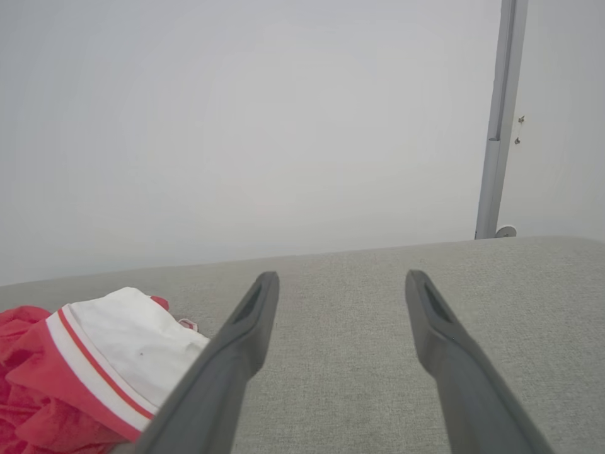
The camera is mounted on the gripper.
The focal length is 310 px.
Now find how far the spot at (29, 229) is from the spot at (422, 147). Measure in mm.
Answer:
Roughly 804 mm in a straight line.
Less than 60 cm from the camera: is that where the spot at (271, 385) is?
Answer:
yes
